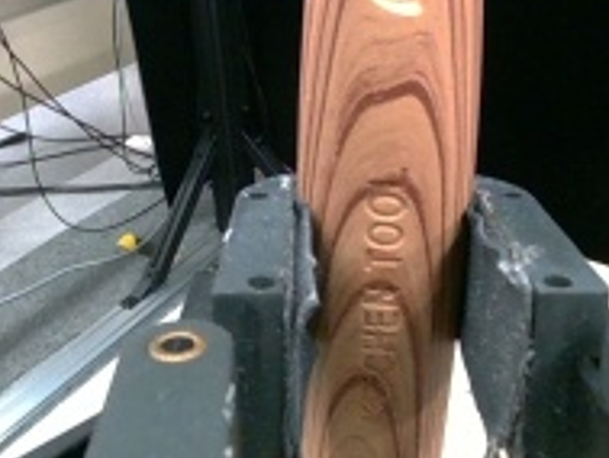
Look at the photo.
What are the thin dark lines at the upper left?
Loose cables
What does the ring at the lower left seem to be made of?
Brass or a similar metal
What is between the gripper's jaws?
A brown wood-grained piece with raised or stamped lettering is between the jaws.
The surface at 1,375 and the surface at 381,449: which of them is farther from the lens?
the surface at 1,375
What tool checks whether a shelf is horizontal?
A spirit level
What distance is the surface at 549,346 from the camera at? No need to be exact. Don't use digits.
eight centimetres
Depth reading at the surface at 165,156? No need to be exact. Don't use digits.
one hundred forty-seven centimetres
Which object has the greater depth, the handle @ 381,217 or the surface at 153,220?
the surface at 153,220
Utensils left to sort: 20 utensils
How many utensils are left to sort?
There are 20 utensils left to sort.
